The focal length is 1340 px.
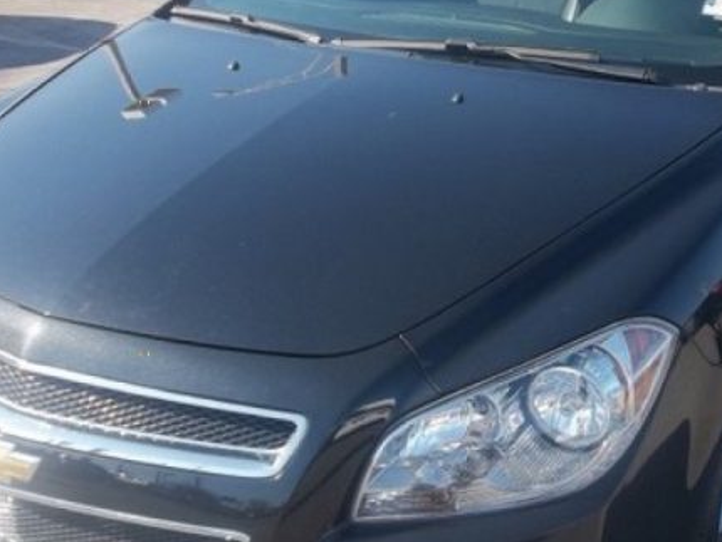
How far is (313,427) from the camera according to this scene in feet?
7.30

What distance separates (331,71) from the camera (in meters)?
3.35

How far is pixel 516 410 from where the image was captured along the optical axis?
2274 millimetres

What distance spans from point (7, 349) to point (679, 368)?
120 cm

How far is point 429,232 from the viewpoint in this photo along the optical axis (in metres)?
2.60

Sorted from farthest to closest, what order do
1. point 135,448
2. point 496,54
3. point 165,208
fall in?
point 496,54 > point 165,208 > point 135,448

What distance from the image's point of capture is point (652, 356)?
7.76ft

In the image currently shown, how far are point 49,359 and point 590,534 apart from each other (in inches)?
38.4

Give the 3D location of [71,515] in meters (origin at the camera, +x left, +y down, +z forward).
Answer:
(0.50, 0.43, 2.38)

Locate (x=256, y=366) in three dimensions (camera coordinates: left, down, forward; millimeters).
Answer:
(175, 161, 2281)

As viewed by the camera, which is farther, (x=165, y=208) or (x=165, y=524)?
(x=165, y=208)

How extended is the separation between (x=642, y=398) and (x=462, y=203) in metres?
0.59

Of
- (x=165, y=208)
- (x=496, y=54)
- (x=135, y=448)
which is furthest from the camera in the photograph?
(x=496, y=54)

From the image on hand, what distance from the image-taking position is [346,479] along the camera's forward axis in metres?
2.22

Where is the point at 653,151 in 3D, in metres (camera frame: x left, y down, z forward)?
(-0.63, -0.26, 2.85)

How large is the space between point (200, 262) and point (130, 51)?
4.39 ft

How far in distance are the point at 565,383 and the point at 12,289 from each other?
103 centimetres

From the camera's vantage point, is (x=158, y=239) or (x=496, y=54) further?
(x=496, y=54)

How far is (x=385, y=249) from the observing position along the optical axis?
2.55 meters

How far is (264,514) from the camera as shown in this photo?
222 centimetres

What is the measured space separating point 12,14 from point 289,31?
264 inches

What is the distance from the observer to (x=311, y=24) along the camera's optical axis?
368 centimetres
